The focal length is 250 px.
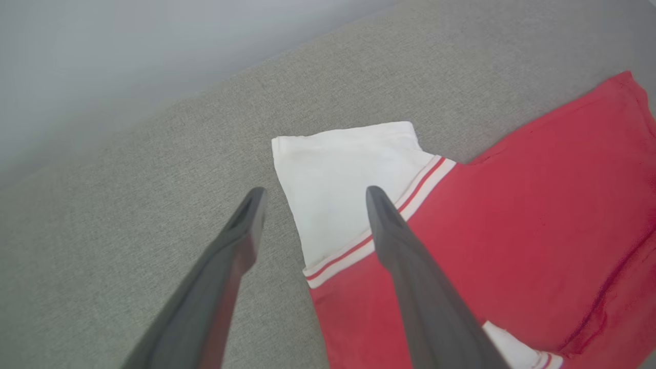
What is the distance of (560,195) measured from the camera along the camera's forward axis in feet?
0.803

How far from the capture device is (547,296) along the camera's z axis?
0.691 ft

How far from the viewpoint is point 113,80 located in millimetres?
336

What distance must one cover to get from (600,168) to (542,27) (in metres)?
0.204

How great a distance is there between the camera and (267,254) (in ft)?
0.707

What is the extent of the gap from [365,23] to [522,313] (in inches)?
13.76

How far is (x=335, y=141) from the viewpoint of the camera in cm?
24.4

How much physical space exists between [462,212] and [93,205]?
0.349m

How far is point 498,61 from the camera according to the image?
0.977 feet

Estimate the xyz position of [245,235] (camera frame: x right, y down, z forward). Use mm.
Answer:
(-27, 20, 81)

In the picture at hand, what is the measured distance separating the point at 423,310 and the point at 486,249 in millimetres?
203

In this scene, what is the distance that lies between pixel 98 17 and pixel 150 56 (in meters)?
0.074

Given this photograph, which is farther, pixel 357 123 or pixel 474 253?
pixel 357 123

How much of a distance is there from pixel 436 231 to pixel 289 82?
0.218 meters

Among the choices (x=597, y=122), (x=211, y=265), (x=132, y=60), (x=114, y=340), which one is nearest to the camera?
(x=211, y=265)

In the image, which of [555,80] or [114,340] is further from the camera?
[555,80]

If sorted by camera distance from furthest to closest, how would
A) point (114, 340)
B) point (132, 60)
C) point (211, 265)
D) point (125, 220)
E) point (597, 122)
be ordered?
point (132, 60) → point (597, 122) → point (125, 220) → point (114, 340) → point (211, 265)

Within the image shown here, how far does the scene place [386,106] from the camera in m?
0.271

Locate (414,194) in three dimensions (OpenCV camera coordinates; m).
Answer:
(0.079, 0.018, 0.230)

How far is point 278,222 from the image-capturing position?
225mm

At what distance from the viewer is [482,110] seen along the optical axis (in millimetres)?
272

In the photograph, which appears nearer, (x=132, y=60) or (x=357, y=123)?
(x=357, y=123)

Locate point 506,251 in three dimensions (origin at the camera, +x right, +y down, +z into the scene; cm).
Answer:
(16.0, 7.0, 22.3)
